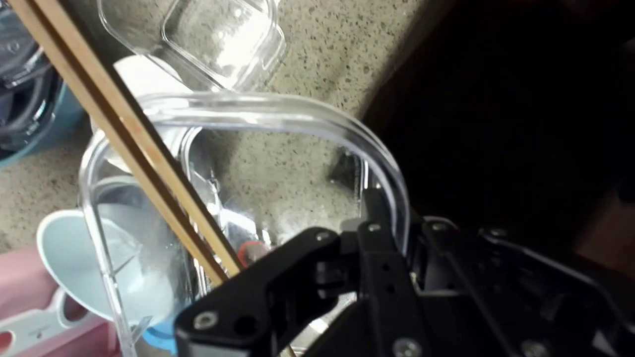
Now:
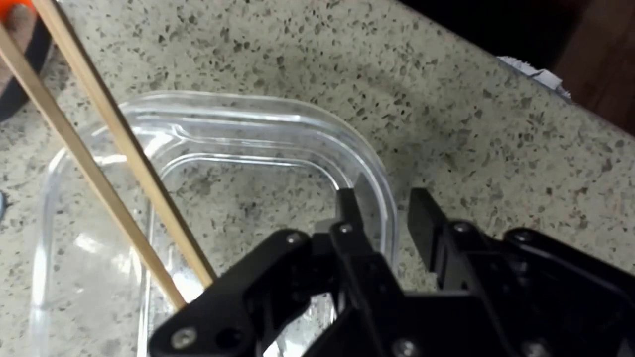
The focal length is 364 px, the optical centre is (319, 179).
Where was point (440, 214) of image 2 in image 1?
on the gripper
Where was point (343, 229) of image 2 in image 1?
on the gripper
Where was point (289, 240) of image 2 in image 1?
on the gripper
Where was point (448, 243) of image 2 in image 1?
on the gripper
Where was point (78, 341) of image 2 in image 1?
out of view
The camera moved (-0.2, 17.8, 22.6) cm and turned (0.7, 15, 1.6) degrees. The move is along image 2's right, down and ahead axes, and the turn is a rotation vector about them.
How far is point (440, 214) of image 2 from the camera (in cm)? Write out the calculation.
In image 1: it moves with the camera, so can't triangulate
Depth by eye ≈ 14.0 cm
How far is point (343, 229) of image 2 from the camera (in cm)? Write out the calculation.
In image 1: it moves with the camera, so can't triangulate
Depth by eye ≈ 12.6 cm
